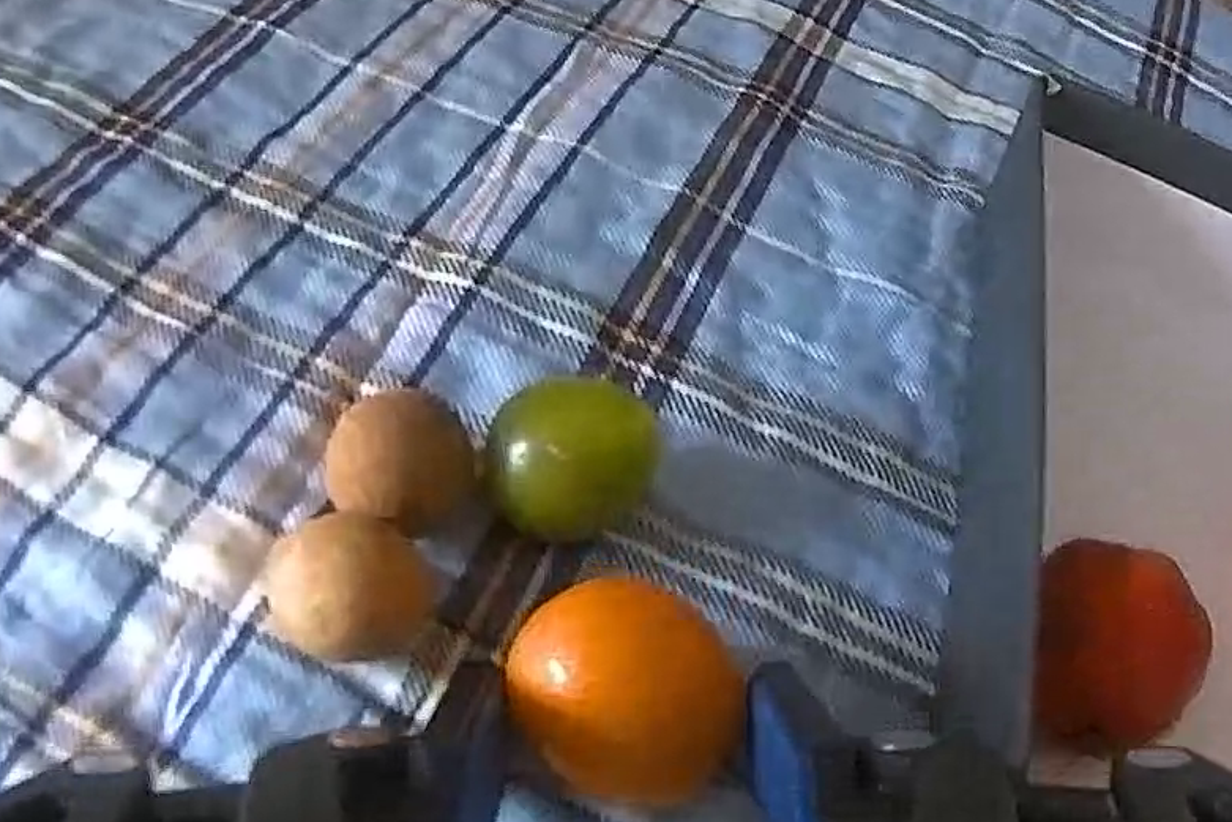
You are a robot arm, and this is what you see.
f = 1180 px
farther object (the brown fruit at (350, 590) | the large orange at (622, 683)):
brown fruit
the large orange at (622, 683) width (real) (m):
0.025
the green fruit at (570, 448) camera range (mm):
179
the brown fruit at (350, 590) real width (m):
0.024
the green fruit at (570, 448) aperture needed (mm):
26
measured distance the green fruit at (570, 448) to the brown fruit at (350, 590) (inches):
1.6
